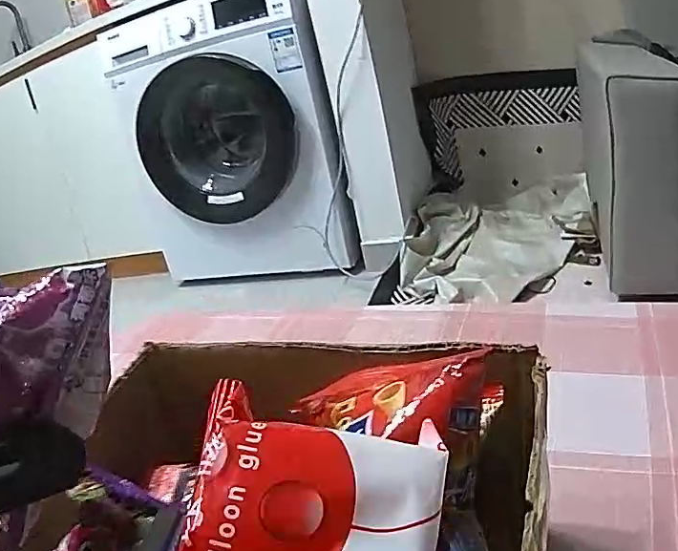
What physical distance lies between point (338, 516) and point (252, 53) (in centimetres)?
170.1

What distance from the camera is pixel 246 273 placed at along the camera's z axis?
2047 mm

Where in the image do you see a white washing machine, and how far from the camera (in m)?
(228,134), 1.838 m

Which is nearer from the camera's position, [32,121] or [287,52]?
[287,52]

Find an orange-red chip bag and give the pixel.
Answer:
(400,392)

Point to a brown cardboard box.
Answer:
[524, 449]

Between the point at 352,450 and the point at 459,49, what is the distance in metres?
2.199

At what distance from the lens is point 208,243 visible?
6.657 feet

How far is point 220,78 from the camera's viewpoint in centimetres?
166.6

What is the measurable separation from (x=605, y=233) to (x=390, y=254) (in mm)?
703

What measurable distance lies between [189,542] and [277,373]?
203 millimetres

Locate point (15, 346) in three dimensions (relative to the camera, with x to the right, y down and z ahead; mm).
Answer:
(-93, 17, 150)

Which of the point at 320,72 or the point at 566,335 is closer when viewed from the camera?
the point at 566,335

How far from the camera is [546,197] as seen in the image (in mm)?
2033

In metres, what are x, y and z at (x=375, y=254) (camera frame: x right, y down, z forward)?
(0.119, -0.069, 1.903)

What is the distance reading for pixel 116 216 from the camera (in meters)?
2.147

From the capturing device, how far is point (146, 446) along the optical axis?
11.52 inches

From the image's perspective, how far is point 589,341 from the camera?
44.0cm

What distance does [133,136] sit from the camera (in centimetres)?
182.7

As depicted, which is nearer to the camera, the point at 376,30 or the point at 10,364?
the point at 10,364
